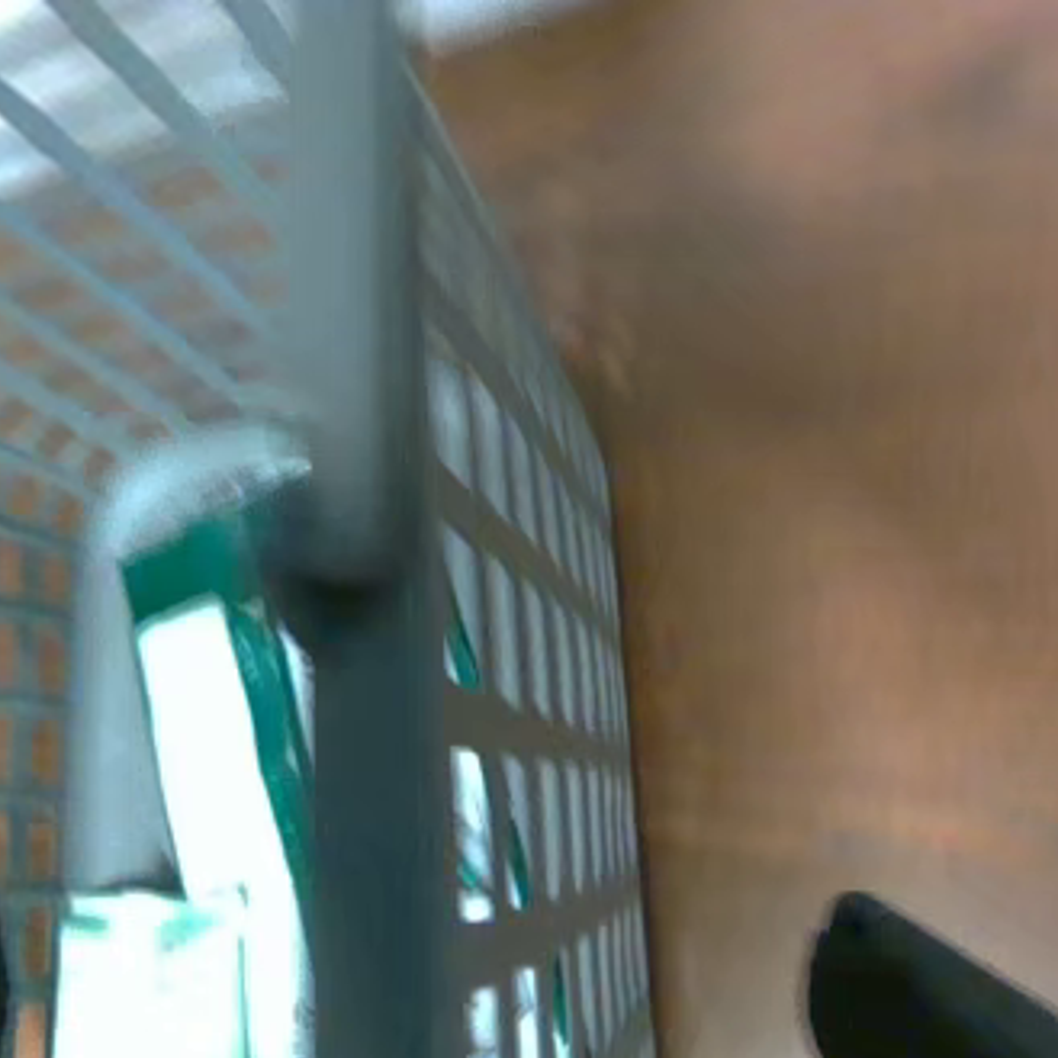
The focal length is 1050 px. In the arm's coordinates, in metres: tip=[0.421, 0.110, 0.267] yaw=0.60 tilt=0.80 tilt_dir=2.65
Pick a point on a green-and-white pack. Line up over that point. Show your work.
Green-and-white pack: pixel (168, 963)
Spot straight below the gripper: (761, 866)
Offset right in the image ≈ -0.197 m
Offset up in the image ≈ -0.037 m
Image right, in the arm's axes = (cos(yaw), sin(yaw)) = (cos(0.60), sin(0.60)) = (0.825, 0.565)
Image up, in the arm's axes = (-sin(yaw), cos(yaw)) = (-0.565, 0.825)
Move = offset right * image right + offset up * image up = -0.197 * (0.825, 0.565) + (-0.037) * (-0.565, 0.825) = (-0.142, -0.142) m
Target = tip + move = (0.421, 0.110) + (-0.142, -0.142) = (0.279, -0.032) m
Distance to move = sqrt((-0.142)^2 + (-0.142)^2) = 0.201 m
Lined up before the move (within 0.02 m)? 0.201 >= 0.02, so no
